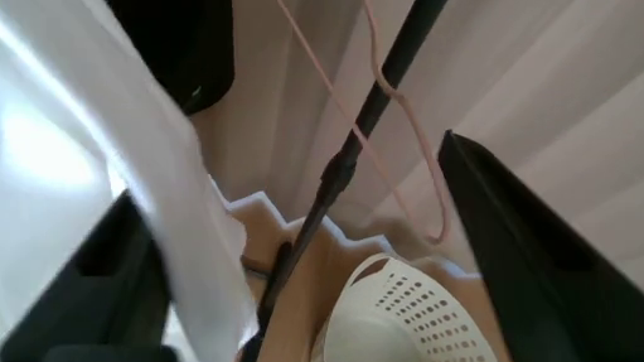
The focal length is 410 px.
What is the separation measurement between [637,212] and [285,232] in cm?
88.9

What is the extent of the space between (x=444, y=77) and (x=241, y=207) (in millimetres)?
837

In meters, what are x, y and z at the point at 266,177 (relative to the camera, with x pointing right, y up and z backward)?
(-0.156, 0.012, -1.145)

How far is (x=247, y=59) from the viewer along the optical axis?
766mm

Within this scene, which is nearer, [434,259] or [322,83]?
[322,83]

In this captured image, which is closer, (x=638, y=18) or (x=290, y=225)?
(x=638, y=18)

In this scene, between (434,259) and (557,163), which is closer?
(557,163)

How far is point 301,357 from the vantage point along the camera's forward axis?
117.6 centimetres

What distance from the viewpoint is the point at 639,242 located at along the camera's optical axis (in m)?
0.964

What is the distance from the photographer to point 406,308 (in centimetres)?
115.6

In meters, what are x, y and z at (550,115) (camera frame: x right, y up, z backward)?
(0.378, 0.110, -0.701)

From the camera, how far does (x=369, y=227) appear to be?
1259 mm

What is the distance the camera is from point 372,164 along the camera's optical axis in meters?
0.961

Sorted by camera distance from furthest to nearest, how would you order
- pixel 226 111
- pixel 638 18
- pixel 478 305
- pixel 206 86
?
pixel 478 305, pixel 226 111, pixel 206 86, pixel 638 18

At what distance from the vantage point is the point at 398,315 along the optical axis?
1216mm

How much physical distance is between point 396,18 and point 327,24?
11.2 centimetres

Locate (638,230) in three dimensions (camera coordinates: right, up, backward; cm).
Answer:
(67.7, -10.4, -92.8)

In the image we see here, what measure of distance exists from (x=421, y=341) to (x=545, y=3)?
925 mm

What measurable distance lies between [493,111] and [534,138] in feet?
0.327

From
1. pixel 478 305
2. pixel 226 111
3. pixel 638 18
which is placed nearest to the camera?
pixel 638 18

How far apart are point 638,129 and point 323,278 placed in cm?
88.6

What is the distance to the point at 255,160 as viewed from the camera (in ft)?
3.556

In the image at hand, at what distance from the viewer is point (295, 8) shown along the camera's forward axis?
64.4 centimetres
